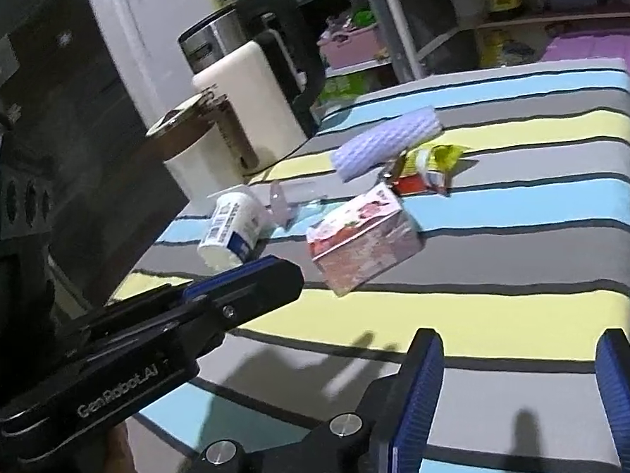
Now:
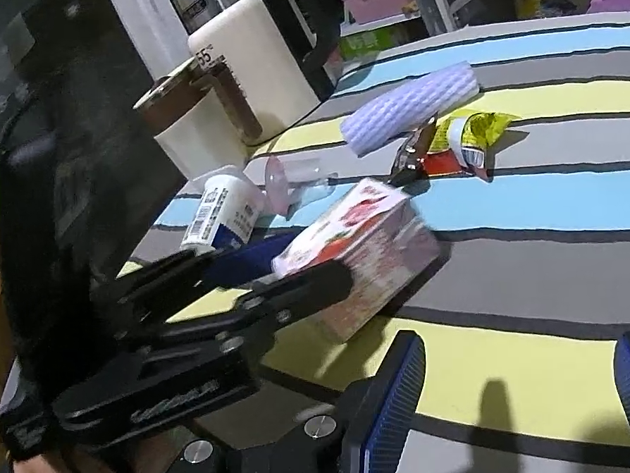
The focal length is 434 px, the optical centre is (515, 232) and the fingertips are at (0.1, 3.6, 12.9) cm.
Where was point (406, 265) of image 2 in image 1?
[393, 253]
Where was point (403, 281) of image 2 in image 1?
[389, 264]
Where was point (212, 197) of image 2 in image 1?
[225, 210]
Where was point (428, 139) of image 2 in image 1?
[401, 167]
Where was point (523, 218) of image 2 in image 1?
[473, 220]
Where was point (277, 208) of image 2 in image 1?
[278, 221]
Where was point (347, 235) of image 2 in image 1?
[356, 225]
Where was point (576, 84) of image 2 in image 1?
[517, 122]
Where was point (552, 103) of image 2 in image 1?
[498, 138]
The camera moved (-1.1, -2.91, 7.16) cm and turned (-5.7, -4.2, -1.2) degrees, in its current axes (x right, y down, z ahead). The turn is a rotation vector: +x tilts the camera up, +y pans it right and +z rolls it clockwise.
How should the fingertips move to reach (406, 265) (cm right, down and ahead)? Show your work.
Match in image 1: (393, 253)
Lens distortion: small
Without the rotation = (393, 253) rotated by (5.7, 4.2, 1.2) degrees = (427, 208)
Shift in y = 208 − 265 = -57 px
Pixels from centre = 208 − 232 = -24 px
Depth = (focal length × move down − pixels from centre × move ahead) / shift = (434 × (-2.91) − (-24) × 7.16) / (-57) = (-1262.94 − (-171.84)) / (-57) = -1091.1 / (-57) = 19.1 cm
Right of the camera = (x − centre x) × depth / focal length = (406 − 515) × 19.1 / 434 = -4.8 cm
Down from the camera = (y − centre y) × depth / focal length = (265 − 232) × 19.1 / 434 = 1.5 cm
From the fingertips = (right, down, depth) − fingertips = (-4.8, 1.5, 19.1) − (0.1, 3.6, 12.9) = (-4.9, -2.1, 6.2) cm
Would closing now pinch that exact spot? no
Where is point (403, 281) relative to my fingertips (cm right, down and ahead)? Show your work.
Match in image 1: (389, 264)
Lens distortion: small
Without the rotation = (389, 264) rotated by (5.7, 4.2, 1.2) degrees = (423, 218)
Shift in y = 218 − 281 = -63 px
Pixels from centre = 218 − 232 = -14 px
Depth = (focal length × move down − pixels from centre × move ahead) / shift = (434 × (-2.91) − (-14) × 7.16) / (-63) = (-1262.94 − (-100.24)) / (-63) = -1162.7 / (-63) = 18.5 cm
Right of the camera ≈ -4.9 cm
Down from the camera ≈ 2.1 cm
From the fingertips = (right, down, depth) − fingertips = (-4.9, 2.1, 18.5) − (0.1, 3.6, 12.9) = (-5.0, -1.5, 5.6) cm
Would closing now pinch that exact spot? no
